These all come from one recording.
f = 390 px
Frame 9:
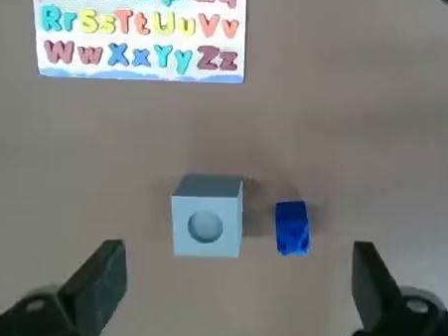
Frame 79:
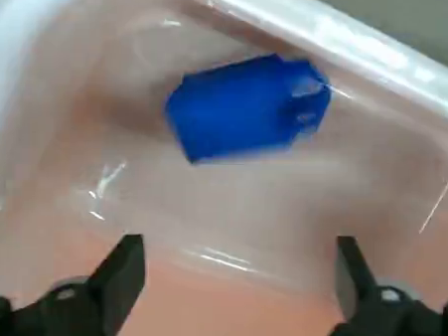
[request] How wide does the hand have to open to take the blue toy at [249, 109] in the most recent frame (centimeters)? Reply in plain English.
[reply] Width-wise, the blue toy at [249, 109] in the most recent frame comes in at 6.1 cm.
